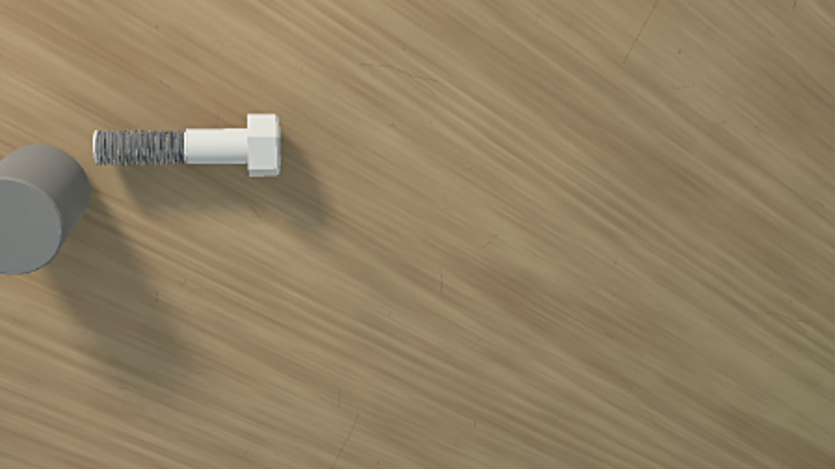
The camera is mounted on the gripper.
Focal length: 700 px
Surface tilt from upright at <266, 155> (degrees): 89
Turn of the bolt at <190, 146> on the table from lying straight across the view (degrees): 3
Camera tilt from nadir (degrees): 26
